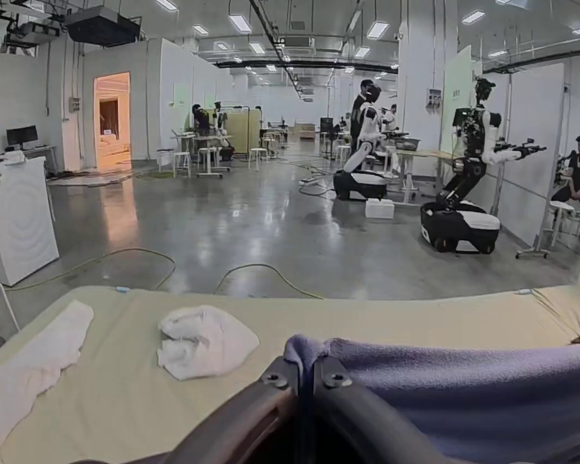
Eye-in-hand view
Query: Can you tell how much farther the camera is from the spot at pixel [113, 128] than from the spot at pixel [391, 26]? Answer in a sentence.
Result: The depth of the spot at pixel [113, 128] exceeds that of the spot at pixel [391, 26] by 0.84 m.
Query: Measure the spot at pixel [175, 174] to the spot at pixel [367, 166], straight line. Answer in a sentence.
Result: distance from the spot at pixel [175, 174] to the spot at pixel [367, 166] is roughly 3.58 m
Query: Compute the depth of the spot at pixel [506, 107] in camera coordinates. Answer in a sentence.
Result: The z-distance from the camera to the spot at pixel [506, 107] is 2.69 m.
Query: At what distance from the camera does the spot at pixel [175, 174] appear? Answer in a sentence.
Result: Seen from the camera, the spot at pixel [175, 174] lies at a depth of 5.63 m.
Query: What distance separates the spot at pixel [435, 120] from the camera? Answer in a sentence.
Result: The photo places the spot at pixel [435, 120] at a depth of 5.01 m.
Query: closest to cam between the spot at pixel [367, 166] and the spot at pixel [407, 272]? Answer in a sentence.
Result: Checking the spot at pixel [367, 166] against the spot at pixel [407, 272], the one with less depth is the spot at pixel [407, 272].
